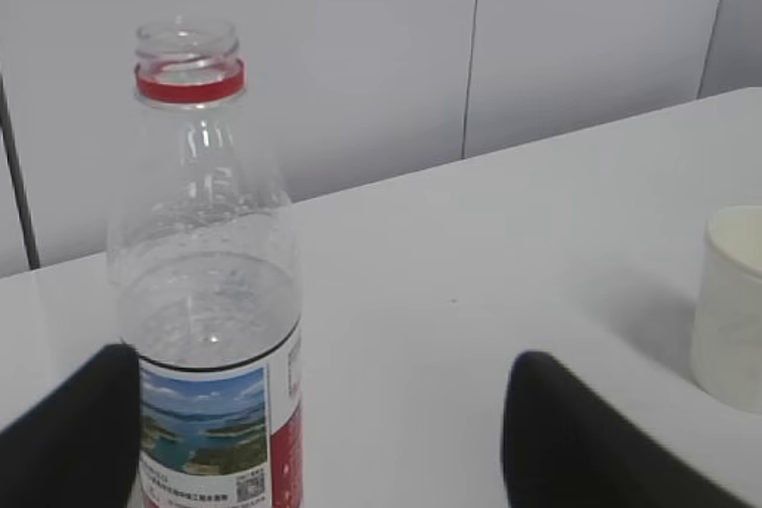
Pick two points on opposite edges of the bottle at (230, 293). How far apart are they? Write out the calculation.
True size ≈ 6.0 cm
Edge pixels: (115, 307), (298, 285)
Apparent size = sqrt((298 - 115)^2 + (307 - 285)^2) = 184 px
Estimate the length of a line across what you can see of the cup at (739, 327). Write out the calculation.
True size ≈ 10.7 cm
Edge pixels: (739, 206), (739, 409)
Apparent size = 409 - 206 = 203 px
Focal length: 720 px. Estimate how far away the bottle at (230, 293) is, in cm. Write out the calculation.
Depth = focal length * true size / apparent size = 720 * 6.0 / 184 = 23.5 cm
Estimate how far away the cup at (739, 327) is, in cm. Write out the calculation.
Depth = focal length * true size / apparent size = 720 * 10.7 / 203 = 38.0 cm
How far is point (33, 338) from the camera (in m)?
0.44
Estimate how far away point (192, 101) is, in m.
0.21
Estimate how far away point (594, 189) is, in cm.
60.9
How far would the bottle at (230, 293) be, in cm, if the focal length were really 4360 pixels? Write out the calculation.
Depth = focal length * true size / apparent size = 4360 * 6.0 / 184 = 142.2 cm
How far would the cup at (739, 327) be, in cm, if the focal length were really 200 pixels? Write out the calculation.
Depth = focal length * true size / apparent size = 200 * 10.7 / 203 = 10.5 cm
